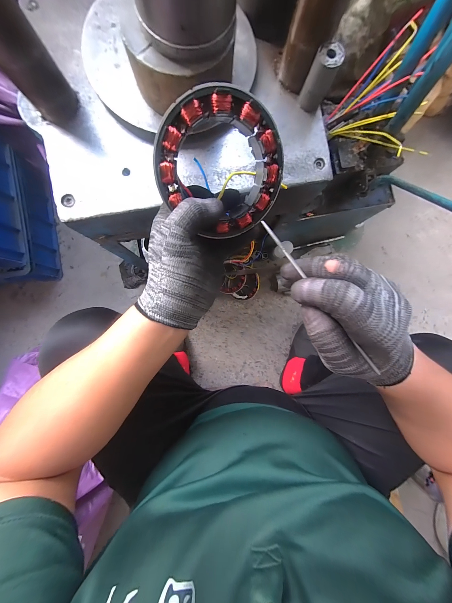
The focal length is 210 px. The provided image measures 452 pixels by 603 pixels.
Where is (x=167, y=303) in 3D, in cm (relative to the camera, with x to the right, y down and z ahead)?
(-5.5, 0.1, 20.1)

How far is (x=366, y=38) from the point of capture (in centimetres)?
41.7

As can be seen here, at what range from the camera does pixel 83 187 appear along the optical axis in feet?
1.178

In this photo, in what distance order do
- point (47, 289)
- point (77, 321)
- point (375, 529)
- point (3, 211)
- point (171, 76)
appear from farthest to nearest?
point (47, 289)
point (3, 211)
point (77, 321)
point (171, 76)
point (375, 529)

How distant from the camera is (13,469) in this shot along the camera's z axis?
0.685 ft

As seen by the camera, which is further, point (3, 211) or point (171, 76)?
point (3, 211)

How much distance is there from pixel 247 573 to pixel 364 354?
0.209 meters

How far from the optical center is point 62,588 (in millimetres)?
164

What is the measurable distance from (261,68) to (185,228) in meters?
0.394

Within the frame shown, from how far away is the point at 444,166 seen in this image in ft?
2.930

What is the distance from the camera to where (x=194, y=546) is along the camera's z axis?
0.177 meters

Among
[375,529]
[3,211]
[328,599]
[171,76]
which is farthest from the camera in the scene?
[3,211]

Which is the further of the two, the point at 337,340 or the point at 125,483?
the point at 125,483

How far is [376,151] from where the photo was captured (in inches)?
18.10

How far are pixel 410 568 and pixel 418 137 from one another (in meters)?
1.327

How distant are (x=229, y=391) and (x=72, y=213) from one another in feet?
1.384

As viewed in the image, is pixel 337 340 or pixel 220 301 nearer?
pixel 337 340

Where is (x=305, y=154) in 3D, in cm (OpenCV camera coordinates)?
(13.7, -25.3, 37.1)

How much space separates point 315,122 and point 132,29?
0.292 metres

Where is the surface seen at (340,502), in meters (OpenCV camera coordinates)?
(0.123, 0.216, 0.232)

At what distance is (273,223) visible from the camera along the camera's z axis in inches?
25.16

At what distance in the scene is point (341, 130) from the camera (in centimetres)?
45.6

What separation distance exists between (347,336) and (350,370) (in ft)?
0.101
